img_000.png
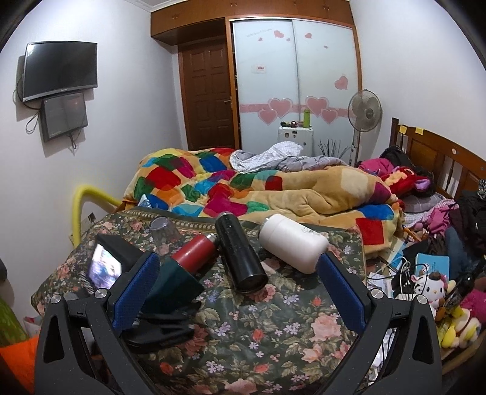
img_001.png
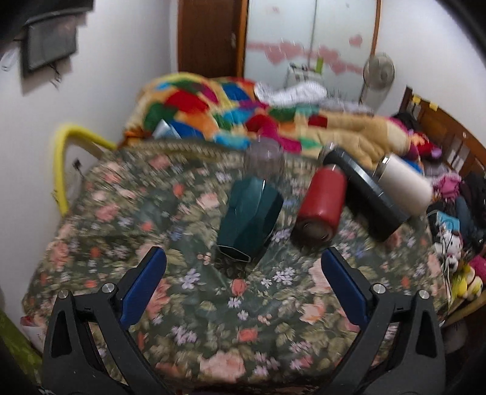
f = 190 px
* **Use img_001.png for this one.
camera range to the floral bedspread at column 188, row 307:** 0.2 meters
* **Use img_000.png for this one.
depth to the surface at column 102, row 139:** 1.3 meters
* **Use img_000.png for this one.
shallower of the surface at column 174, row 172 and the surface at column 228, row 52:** the surface at column 174, row 172
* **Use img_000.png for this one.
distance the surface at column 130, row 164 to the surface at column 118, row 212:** 1.2 meters
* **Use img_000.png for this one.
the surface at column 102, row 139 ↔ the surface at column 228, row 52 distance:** 1.6 meters
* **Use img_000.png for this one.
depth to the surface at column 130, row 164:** 1.7 meters
